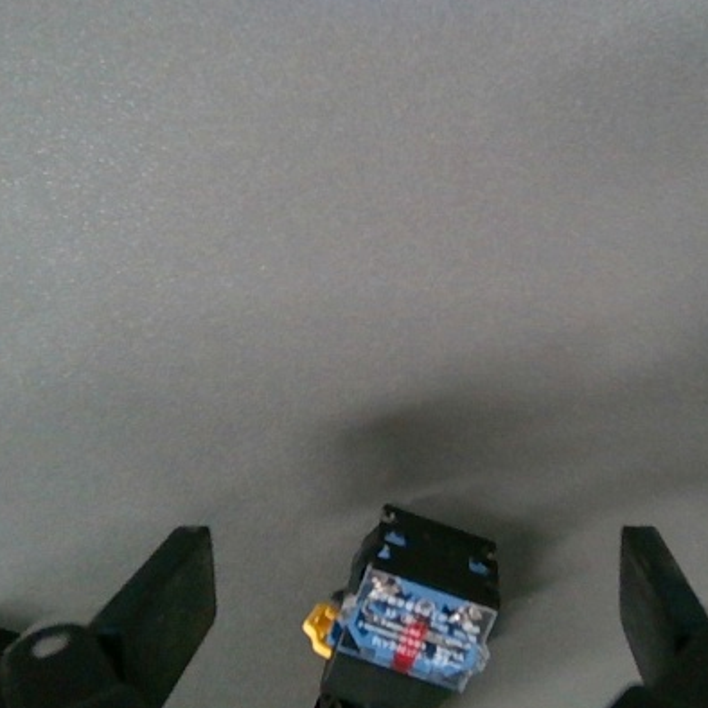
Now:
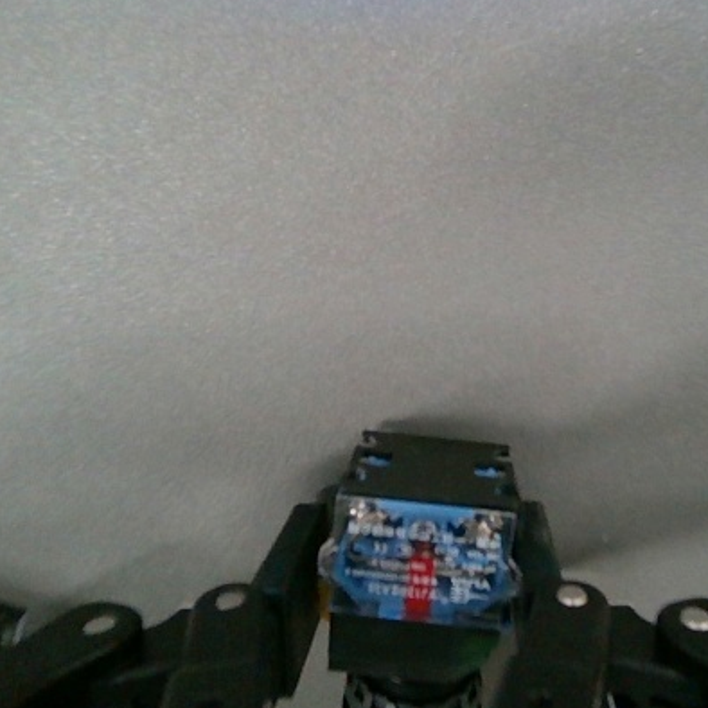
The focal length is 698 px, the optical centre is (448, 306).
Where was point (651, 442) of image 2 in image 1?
[567, 525]
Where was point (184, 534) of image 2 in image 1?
hidden
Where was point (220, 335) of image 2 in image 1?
[210, 430]
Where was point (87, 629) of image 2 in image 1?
on the gripper
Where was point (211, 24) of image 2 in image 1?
[205, 186]
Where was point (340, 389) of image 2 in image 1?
[309, 475]
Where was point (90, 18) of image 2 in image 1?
[107, 180]
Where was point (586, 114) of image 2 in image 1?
[513, 264]
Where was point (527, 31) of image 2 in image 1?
[464, 198]
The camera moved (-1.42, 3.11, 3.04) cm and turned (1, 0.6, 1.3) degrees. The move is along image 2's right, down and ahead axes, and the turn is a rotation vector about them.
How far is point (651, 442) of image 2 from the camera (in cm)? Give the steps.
In image 1: (567, 525)
Lens distortion: small
Corrected for the turn = (567, 525) rotated by (-1, -0.6, -1.3) degrees = (565, 535)
Shift in y = 535 − 442 = 93 px
Pixels from centre = 535 − 306 = 229 px
Depth = (focal length × move down − pixels from centre × move ahead) ÷ shift = (698 × 3.11 − 229 × 3.04) ÷ 93 = (2170.78 − 696.16) ÷ 93 = 1474.62 ÷ 93 = 15.9 cm
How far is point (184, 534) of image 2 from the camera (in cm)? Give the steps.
In image 1: hidden, so can't triangulate
Estimated depth ≈ 16.2 cm
